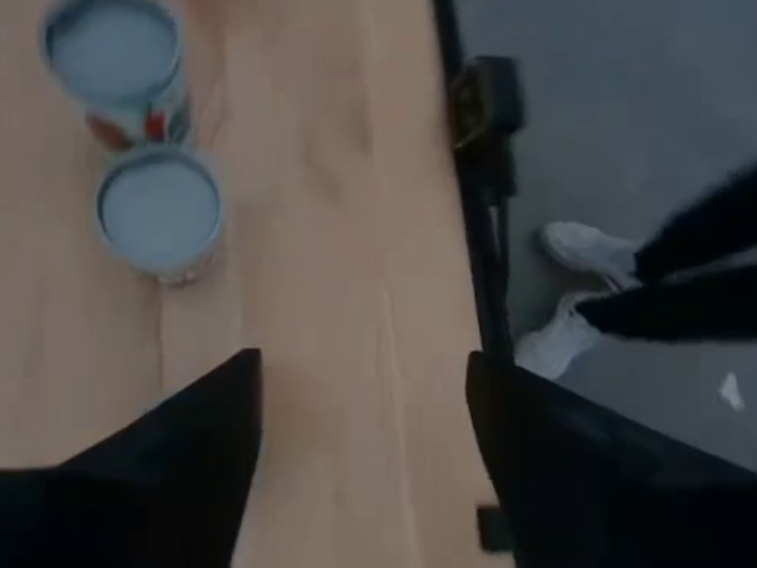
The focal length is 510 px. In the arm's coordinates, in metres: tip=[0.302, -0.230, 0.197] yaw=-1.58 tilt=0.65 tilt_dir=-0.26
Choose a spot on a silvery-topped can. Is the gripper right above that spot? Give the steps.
Silvery-topped can: at (111, 38)
Spot straight below the gripper: (284, 413)
Gap right in the picture ≈ -0.096 m
Gap up in the picture ≈ 0.173 m
Picture right, in the arm's axes = (cos(yaw), sin(yaw)) = (cos(-1.58), sin(-1.58)) = (-0.009, -1.000)
Picture up, in the arm's axes = (-sin(yaw), cos(yaw)) = (1.000, -0.009)
Move = gap right × picture right + gap up × picture up = -0.096 × (-0.009, -1.000) + 0.173 × (1.000, -0.009) = (0.174, 0.094) m
Target = tip + move = (0.302, -0.230) + (0.174, 0.094) = (0.476, -0.136) m
Distance to move = √(0.174² + 0.094²) = 0.198 m
Lined up (within 0.02 m)? 0.198 ≥ 0.02, so no
